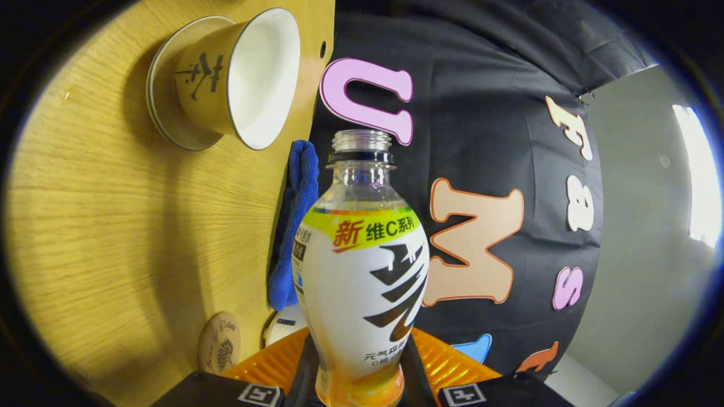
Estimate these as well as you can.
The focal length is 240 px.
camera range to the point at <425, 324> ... 572 mm
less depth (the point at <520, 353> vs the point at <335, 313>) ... The point at <335, 313>
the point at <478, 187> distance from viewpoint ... 646 mm
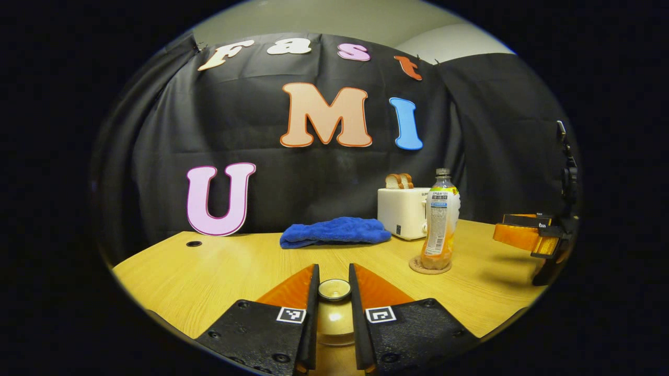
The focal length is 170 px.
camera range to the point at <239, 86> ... 499 mm
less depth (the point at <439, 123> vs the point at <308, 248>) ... The point at <308, 248>
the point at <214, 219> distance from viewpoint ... 463 mm
